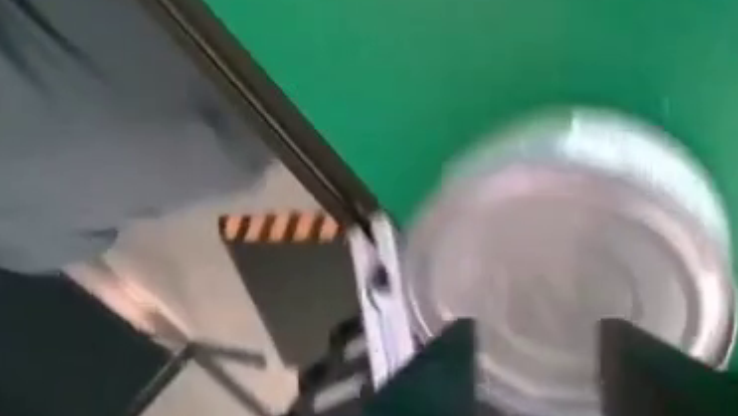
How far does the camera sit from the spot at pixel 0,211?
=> 56.5 centimetres
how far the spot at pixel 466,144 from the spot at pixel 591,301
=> 6.1 centimetres
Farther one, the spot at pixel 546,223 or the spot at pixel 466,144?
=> the spot at pixel 466,144
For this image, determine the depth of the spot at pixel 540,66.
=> 16.9 centimetres
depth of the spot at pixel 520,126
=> 17.9 centimetres
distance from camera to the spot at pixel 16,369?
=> 152.1 centimetres
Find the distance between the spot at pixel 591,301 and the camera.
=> 16.0 centimetres
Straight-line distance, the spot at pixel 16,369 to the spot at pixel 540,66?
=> 161.2 centimetres
